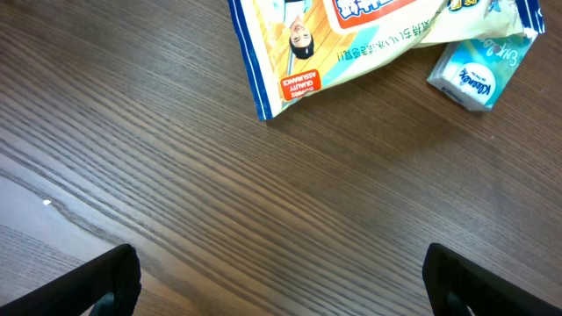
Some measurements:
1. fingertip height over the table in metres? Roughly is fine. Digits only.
0.16
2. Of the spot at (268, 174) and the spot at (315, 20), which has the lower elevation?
spot at (268, 174)
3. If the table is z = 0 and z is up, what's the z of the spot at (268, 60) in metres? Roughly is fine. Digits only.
0.04
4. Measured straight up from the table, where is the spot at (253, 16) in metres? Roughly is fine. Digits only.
0.04
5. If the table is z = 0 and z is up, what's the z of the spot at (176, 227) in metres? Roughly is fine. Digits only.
0.00
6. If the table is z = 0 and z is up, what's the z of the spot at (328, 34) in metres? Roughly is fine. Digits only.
0.04
